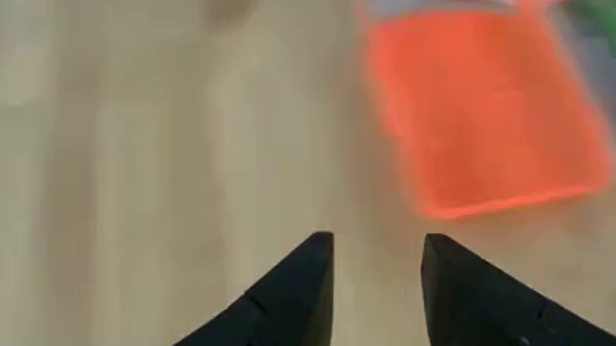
[request] Looking down the gripper's axis, how far ahead of the tips is the orange perforated lid?
A: 61.7 cm
B: 28.4 cm
[reply] B
[request] Which side of the fingers is the orange perforated lid on, and how far over?
A: right by 11.3 cm
B: left by 11.3 cm
[reply] A
